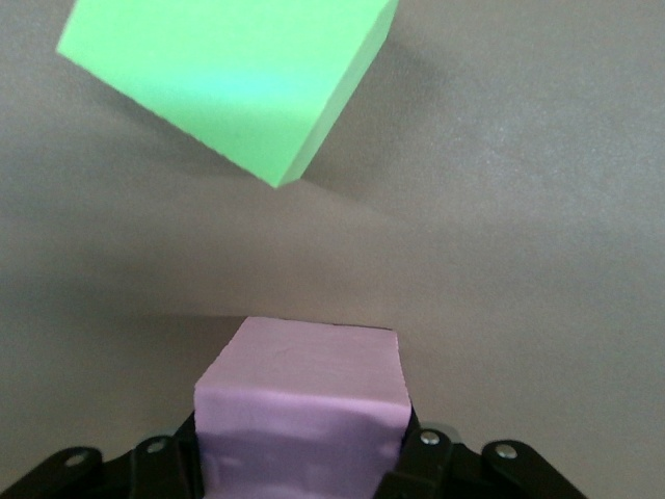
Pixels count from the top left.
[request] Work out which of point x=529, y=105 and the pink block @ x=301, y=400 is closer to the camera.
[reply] The pink block @ x=301, y=400.
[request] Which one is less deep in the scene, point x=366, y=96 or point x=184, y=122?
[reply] Point x=184, y=122.
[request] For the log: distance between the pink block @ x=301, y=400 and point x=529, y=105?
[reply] 13.3 cm.
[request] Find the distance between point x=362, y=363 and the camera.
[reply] 14.1 cm.
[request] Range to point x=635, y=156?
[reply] 15.5 cm.
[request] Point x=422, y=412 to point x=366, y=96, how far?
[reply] 13.8 cm.
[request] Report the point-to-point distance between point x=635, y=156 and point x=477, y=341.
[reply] 9.6 cm.
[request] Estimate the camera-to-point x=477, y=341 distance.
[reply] 17.4 cm.
